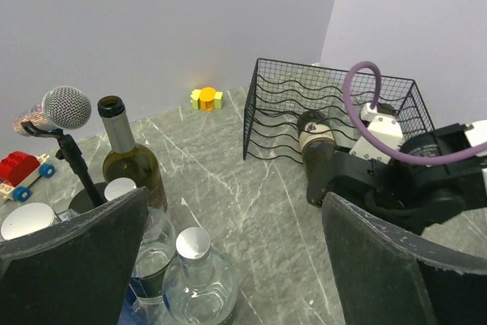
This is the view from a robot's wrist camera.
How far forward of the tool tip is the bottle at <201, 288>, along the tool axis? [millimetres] 17 millimetres
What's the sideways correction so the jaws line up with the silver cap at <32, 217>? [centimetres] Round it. left by 15 centimetres
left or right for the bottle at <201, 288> left
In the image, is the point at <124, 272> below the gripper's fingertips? yes
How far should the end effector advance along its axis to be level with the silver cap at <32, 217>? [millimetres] 21 millimetres
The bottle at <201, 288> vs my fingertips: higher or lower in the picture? lower
